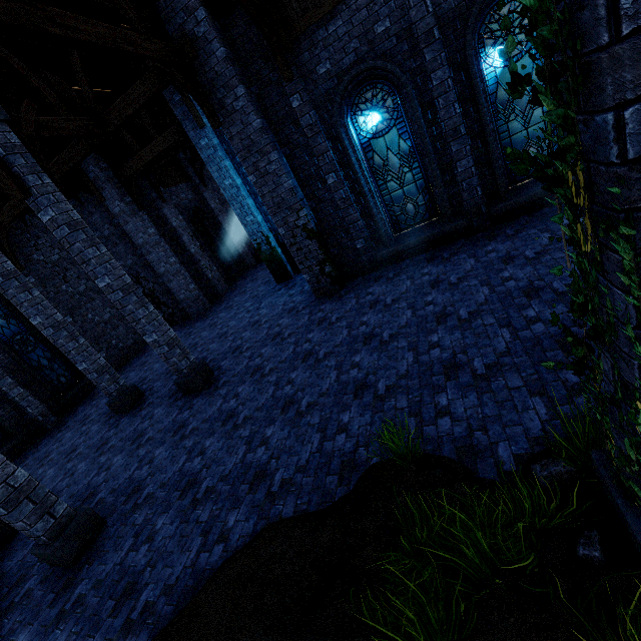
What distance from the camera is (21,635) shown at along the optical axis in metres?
4.48

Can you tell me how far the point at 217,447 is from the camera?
602 cm

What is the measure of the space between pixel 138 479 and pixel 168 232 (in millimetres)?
12504

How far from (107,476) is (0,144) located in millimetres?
6964

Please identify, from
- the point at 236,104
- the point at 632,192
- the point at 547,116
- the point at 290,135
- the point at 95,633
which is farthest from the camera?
the point at 290,135

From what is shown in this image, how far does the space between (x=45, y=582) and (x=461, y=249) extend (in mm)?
10464

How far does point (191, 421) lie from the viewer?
734 centimetres

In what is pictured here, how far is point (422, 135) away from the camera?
7480 mm

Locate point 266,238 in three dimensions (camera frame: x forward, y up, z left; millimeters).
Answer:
(12906, 3287, 2158)

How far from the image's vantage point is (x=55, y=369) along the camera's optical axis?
1288cm

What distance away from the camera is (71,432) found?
10586 mm

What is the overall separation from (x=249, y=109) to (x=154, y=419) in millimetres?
8128

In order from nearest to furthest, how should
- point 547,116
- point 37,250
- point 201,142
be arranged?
point 547,116, point 201,142, point 37,250

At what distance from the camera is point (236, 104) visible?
7.75 metres

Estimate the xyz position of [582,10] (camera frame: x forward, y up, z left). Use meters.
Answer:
(1.09, 1.05, -0.89)

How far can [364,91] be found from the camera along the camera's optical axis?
7.80 metres

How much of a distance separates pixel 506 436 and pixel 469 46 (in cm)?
749

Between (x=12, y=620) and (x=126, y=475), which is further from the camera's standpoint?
(x=126, y=475)

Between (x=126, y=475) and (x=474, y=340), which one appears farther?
(x=126, y=475)

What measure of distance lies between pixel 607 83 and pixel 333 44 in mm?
8089

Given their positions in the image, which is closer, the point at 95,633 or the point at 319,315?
the point at 95,633

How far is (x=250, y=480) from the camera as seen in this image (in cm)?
489

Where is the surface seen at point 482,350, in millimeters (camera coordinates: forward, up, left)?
(4887, -450, -2466)
